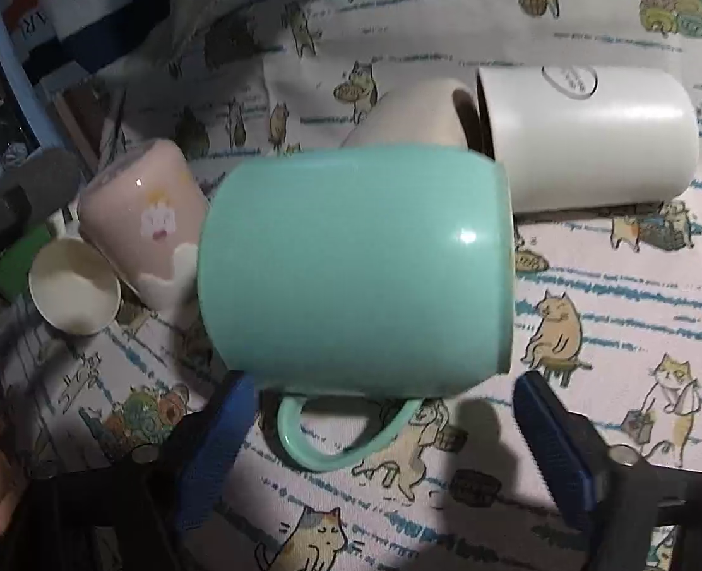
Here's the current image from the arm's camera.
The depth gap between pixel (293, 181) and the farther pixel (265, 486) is 3 centimeters.
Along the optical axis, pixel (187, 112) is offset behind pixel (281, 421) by 26 centimeters.
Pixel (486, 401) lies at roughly 13 centimeters from the camera.
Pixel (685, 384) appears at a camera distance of 10 centimeters.
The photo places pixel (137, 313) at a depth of 25 centimeters.
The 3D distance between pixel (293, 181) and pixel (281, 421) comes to 8 centimeters.
